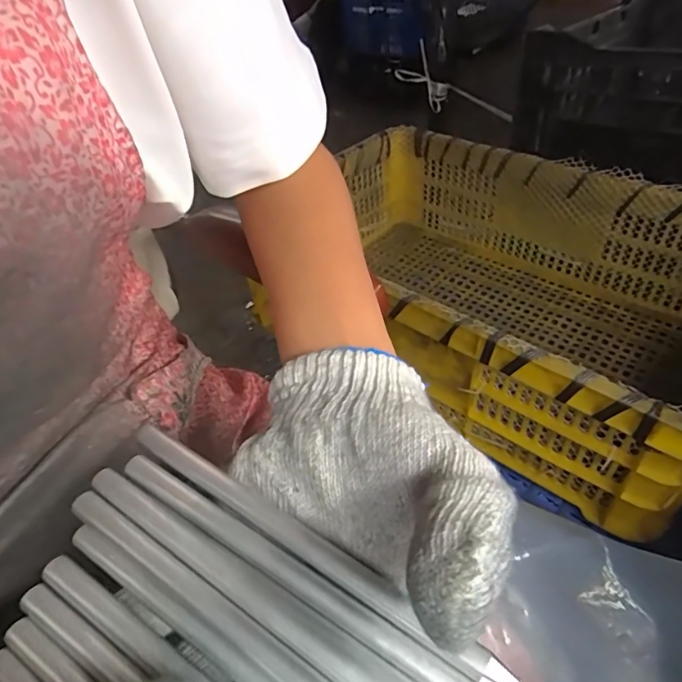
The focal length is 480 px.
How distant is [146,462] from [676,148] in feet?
2.759

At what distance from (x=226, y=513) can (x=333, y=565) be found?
0.138ft

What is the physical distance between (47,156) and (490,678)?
0.203 meters

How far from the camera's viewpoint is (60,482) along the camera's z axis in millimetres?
221

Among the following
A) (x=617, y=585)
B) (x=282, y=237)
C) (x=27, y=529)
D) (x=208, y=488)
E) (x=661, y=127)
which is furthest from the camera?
(x=661, y=127)

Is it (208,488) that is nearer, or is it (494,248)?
(208,488)

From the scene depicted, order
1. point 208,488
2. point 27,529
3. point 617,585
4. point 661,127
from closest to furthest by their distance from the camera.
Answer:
1. point 208,488
2. point 27,529
3. point 617,585
4. point 661,127

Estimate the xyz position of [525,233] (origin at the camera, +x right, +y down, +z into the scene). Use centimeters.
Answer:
(31.6, -18.1, 81.7)

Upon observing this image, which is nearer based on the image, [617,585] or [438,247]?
[617,585]

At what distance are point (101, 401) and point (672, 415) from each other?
0.403 m

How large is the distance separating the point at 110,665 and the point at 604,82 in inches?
34.91

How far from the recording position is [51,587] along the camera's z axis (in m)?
0.157

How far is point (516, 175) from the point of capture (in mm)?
774

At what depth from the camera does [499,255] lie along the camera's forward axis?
869mm

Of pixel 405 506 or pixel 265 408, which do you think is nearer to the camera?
pixel 405 506

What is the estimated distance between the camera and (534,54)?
76.2 cm

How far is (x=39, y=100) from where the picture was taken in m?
0.155

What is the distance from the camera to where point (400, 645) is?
0.136 m

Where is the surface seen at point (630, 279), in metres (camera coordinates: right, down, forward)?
(0.456, -0.095, 0.739)

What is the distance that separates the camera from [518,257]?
0.845 m

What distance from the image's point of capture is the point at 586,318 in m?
0.727

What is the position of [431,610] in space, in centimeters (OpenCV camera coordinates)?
(1.9, 5.6, 9.7)

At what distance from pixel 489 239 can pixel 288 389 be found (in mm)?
764
